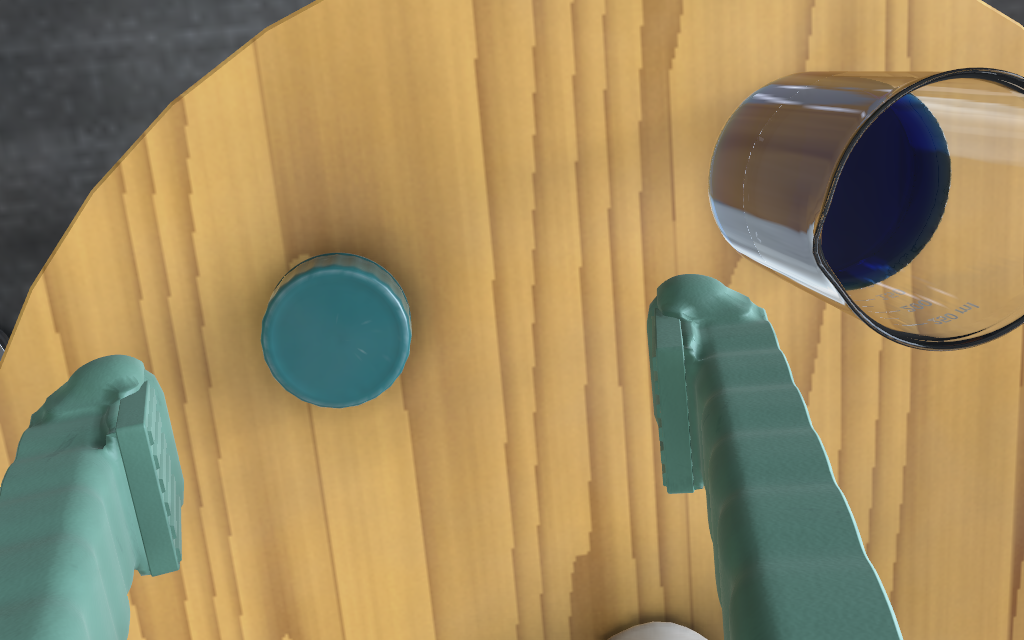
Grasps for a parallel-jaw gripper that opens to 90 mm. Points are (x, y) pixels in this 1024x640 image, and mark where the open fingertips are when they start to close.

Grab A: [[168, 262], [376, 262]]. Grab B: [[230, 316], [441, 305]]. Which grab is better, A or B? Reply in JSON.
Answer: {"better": "B", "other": "finger_hits_object"}

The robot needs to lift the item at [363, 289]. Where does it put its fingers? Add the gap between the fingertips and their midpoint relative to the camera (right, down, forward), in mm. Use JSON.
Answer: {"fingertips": [[230, 306], [441, 342]], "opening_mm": 69, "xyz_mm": [-57, 2, 320]}

